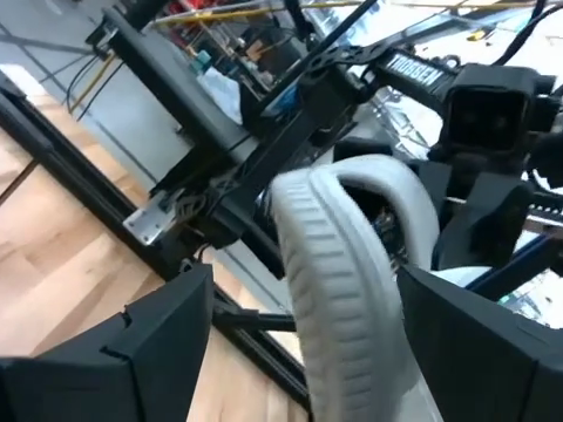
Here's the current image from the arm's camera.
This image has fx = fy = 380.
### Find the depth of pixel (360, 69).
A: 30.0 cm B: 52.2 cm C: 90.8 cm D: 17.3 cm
B

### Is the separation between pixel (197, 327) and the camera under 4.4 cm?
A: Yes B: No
B

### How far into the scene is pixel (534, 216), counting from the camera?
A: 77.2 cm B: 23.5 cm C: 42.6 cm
B

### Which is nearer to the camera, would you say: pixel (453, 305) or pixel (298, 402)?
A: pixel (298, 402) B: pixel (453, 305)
B

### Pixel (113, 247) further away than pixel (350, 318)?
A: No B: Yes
B

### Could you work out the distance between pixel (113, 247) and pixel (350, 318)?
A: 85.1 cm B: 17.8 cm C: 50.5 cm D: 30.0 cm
C

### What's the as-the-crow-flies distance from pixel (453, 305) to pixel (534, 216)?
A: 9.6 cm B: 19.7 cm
B

